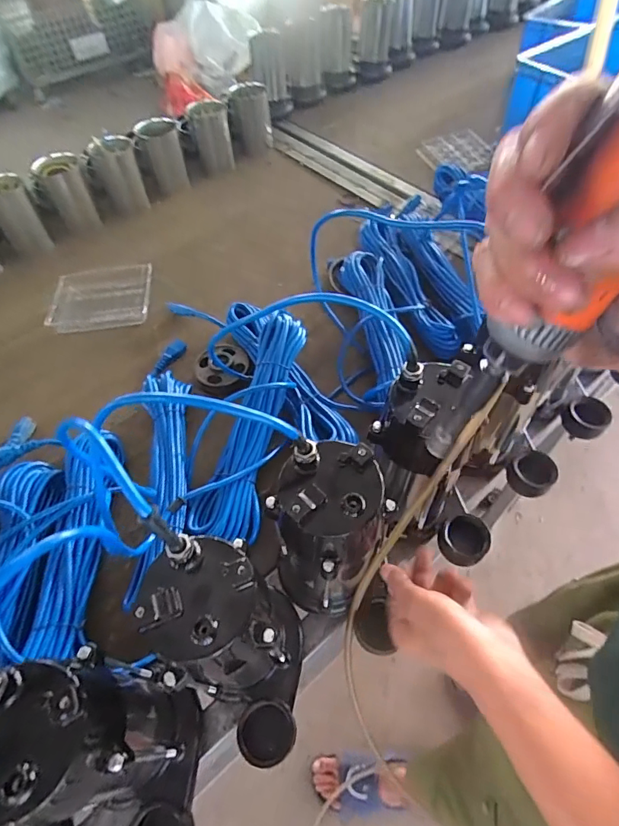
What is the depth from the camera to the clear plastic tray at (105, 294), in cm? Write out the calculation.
Edges: (50, 305), (150, 294)
Physical size across the view ≈ 18.7 cm
Apparent size = √((150 − 50)² + (305 − 294)²) = 101 px
Focal length ≈ 460 px
Depth = focal length × physical size ÷ apparent size = 460 × 18.7 ÷ 101 = 85.2 cm
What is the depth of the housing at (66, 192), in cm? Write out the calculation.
Edges: (50, 154), (79, 234)
Physical size across the view ≈ 18.4 cm
Apparent size = √((79 − 50)² + (234 − 154)²) = 85 px
Depth = focal length × physical size ÷ apparent size = 460 × 18.4 ÷ 85 = 99.6 cm
